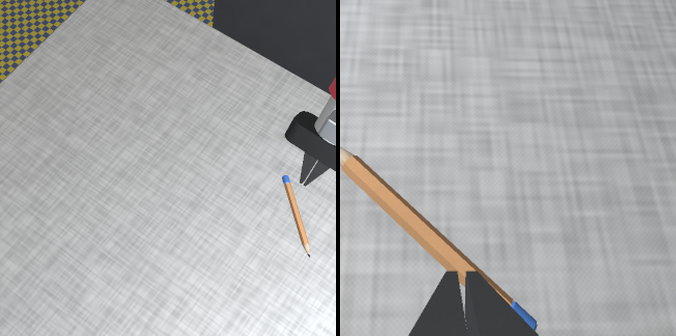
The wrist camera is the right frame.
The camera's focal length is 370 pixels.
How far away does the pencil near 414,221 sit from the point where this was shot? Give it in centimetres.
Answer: around 14.9 cm
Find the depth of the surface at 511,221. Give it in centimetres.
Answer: around 16.8 cm
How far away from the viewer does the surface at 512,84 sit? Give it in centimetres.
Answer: around 19.2 cm
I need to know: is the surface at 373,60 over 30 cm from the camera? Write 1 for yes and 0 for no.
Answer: 0
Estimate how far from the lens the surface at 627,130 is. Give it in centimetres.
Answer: around 19.7 cm
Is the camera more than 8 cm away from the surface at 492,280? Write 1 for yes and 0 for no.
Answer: 1
